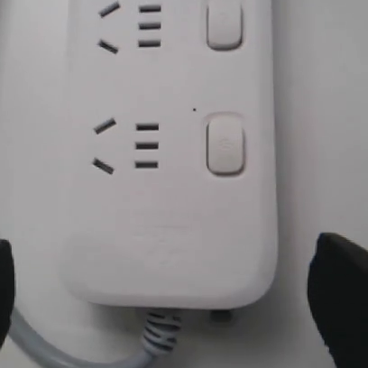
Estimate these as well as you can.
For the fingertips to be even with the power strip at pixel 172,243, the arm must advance 1.6 centimetres.
